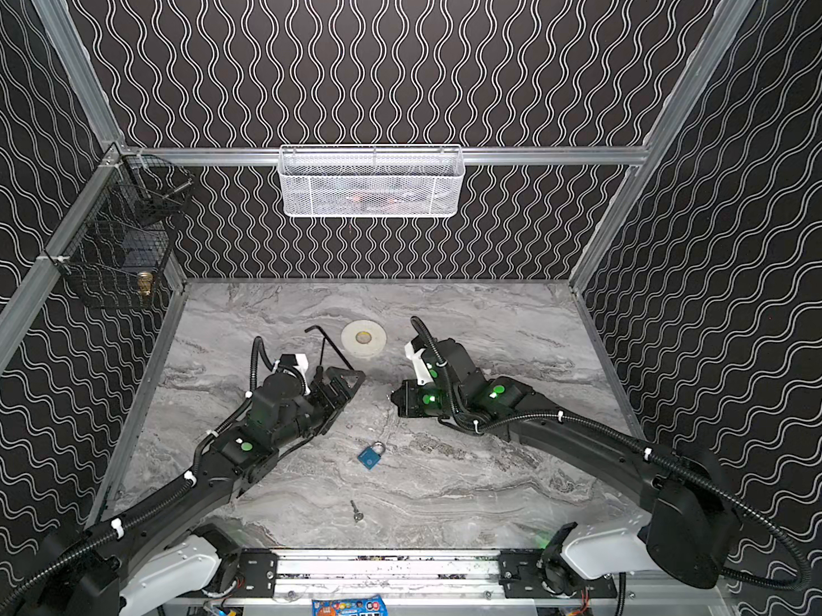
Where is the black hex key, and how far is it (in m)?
(316, 327), 1.116 m
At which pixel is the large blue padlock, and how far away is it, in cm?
(371, 455), 88.3 cm
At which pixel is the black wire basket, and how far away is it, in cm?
(118, 255), 95.2 cm
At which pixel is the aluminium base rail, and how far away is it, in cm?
(302, 575), 76.9 cm
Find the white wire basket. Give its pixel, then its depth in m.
(391, 182), 0.617 m
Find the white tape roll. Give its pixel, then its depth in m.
(364, 339), 1.091 m
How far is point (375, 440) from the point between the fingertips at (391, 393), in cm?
15.5
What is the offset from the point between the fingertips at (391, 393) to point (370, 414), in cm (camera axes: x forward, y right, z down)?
13.9, -3.6, 6.9
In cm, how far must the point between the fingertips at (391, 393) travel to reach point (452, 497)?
25.0
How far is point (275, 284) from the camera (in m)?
1.21
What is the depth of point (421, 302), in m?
1.18
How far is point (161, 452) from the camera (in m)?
0.91
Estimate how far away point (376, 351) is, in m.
1.06
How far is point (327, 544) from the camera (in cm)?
79.4
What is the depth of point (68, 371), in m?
0.80
